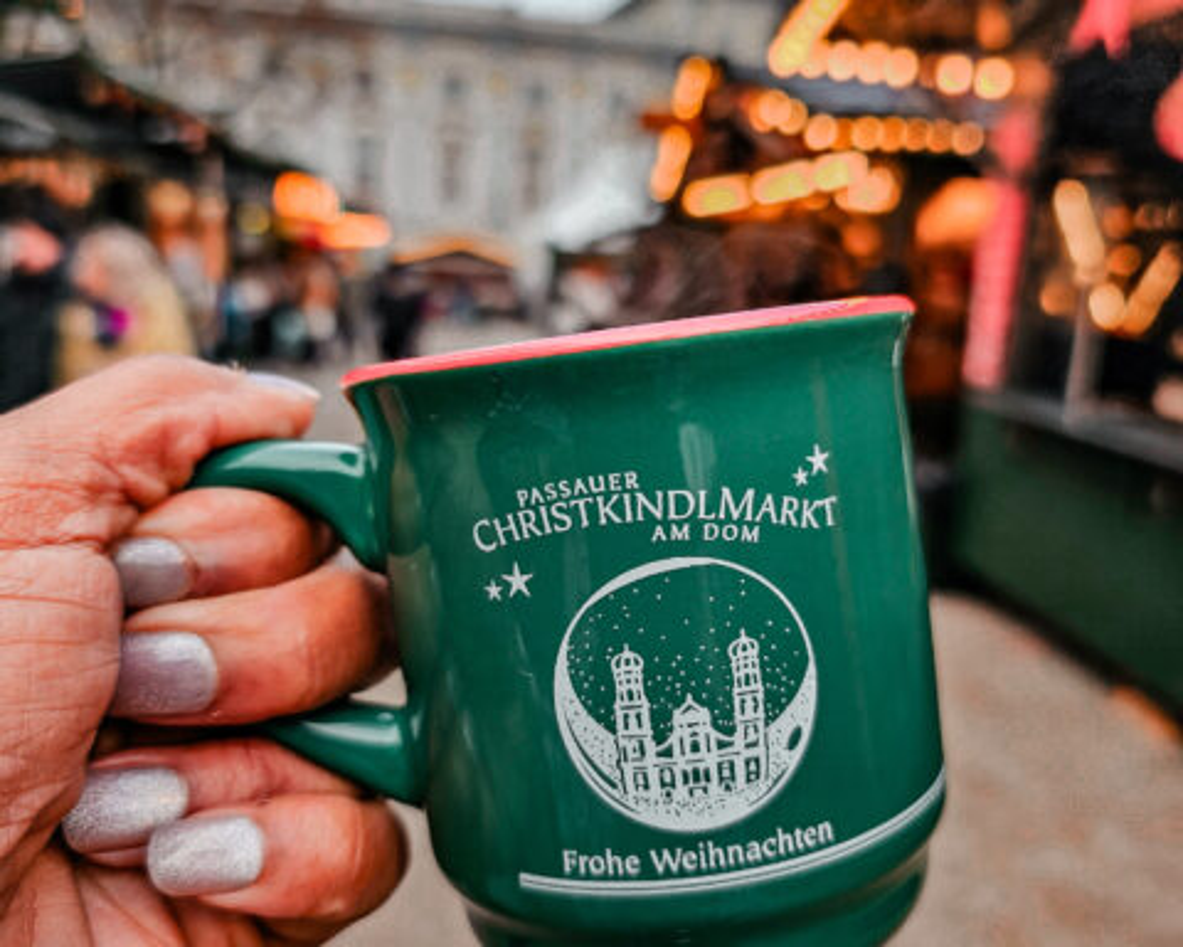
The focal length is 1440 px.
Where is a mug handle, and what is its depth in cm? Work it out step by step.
Pixel: (353, 519)
Opposite edges: (289, 442), (385, 795)
Size in pixels = √((385 - 289)² + (795 - 442)²) = 366 px
Physical size ≈ 5.8 cm
Distance = focal length × physical size / size in pixels = 1440 × 5.8 / 366 = 22.8 cm
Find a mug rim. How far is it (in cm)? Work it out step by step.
Pixel: (627, 336)
Opposite edges: (341, 381), (908, 302)
Size in pixels = √((908 - 341)² + (381 - 302)²) = 572 px
Physical size ≈ 7.8 cm
Distance = focal length × physical size / size in pixels = 1440 × 7.8 / 572 = 19.6 cm
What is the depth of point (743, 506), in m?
0.20
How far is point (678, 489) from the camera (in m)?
0.20
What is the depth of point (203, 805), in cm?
22.9
